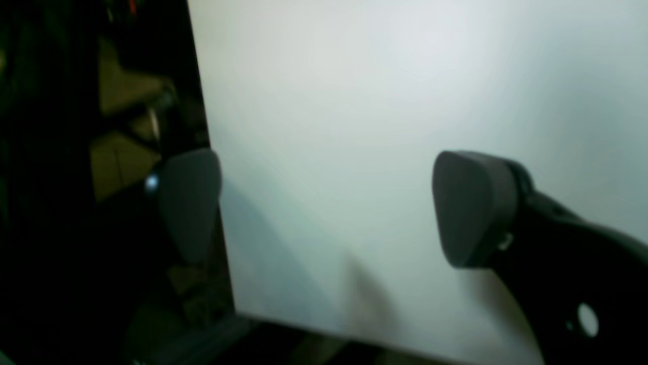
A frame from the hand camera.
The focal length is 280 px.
Of the surface at (275, 280) and the surface at (585, 56), the one sitting further away is the surface at (275, 280).
The camera sees the surface at (416, 313) at a depth of 9.3 inches.
Measured from the camera, the surface at (548, 35) is 6.8 inches away.
